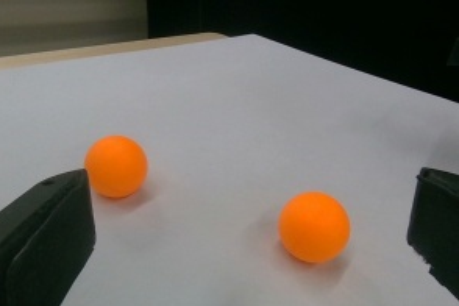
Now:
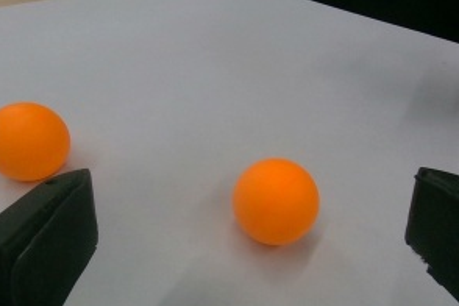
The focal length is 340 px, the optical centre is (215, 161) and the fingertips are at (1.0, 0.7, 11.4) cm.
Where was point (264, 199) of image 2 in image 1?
[306, 222]
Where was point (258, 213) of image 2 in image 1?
[299, 234]
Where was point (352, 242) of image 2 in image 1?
[376, 267]
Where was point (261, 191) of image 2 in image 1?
[303, 215]
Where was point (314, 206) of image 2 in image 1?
[346, 232]
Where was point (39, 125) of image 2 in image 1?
[127, 155]
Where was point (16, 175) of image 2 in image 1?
[105, 192]
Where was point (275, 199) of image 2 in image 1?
[315, 222]
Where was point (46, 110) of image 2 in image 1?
[133, 143]
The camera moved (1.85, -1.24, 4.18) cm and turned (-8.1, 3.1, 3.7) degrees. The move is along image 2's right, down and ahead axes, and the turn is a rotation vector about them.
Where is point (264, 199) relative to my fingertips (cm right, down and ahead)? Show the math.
Same point in image 1: (306, 222)
Lens distortion: small
Corrected for the turn = (306, 222) rotated by (8.1, -3.1, -3.7) degrees = (288, 168)
Parallax in y = 168 − 199 = -31 px
Pixels from centre = 168 − 161 = 7 px
Depth = (focal length × move down − pixels from centre × move ahead) / parallax = (340 × (-1.24) − 7 × 4.18) / (-31) = (-421.6 − 29.26) / (-31) = -450.86 / (-31) = 14.5 cm
Right of the camera = (x − centre x) × depth / focal length = (264 − 215) × 14.5 / 340 = 2.1 cm
Down from the camera = (y − centre y) × depth / focal length = (199 − 161) × 14.5 / 340 = 1.6 cm
From the fingertips = (right, down, depth) − fingertips = (2.1, 1.6, 14.5) − (1.0, 0.7, 11.4) = (1.1, 0.9, 3.1) cm
If I closed now, would that point be between the fingertips? no
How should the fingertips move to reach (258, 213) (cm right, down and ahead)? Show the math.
Same point in image 1: (299, 234)
Lens distortion: small
Corrected for the turn = (299, 234) rotated by (8.1, -3.1, -3.7) degrees = (281, 180)
Parallax in y = 180 − 213 = -33 px
Pixels from centre = 180 − 161 = 19 px
Depth = (focal length × move down − pixels from centre × move ahead) / parallax = (340 × (-1.24) − 19 × 4.18) / (-33) = (-421.6 − 79.42) / (-33) = -501.02 / (-33) = 15.2 cm
Right of the camera = (x − centre x) × depth / focal length = (258 − 215) × 15.2 / 340 = 1.9 cm
Down from the camera = (y − centre y) × depth / focal length = (213 − 161) × 15.2 / 340 = 2.3 cm
From the fingertips = (right, down, depth) − fingertips = (1.9, 2.3, 15.2) − (1.0, 0.7, 11.4) = (0.9, 1.6, 3.8) cm
If I closed now, would that point be between the fingertips? no
